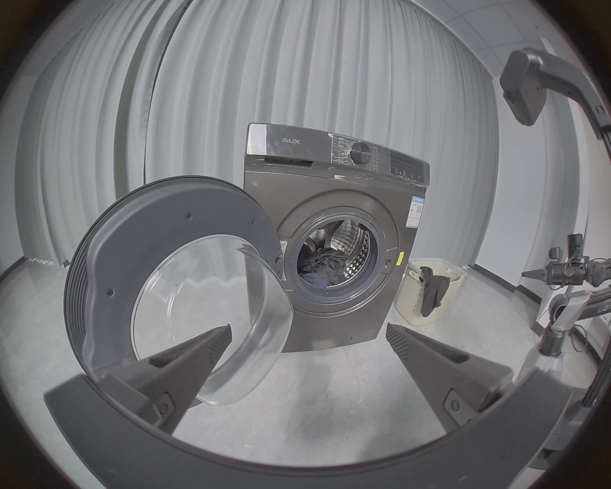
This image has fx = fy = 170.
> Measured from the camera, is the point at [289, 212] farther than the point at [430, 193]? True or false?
False.
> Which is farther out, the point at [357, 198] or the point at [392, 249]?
The point at [392, 249].
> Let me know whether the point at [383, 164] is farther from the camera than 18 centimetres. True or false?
True.
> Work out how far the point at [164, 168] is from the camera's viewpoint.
~74.1 centimetres.
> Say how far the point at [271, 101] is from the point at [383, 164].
~77.7 centimetres.
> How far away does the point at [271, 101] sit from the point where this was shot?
~74.5 centimetres.
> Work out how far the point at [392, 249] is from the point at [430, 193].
~106.8 centimetres.
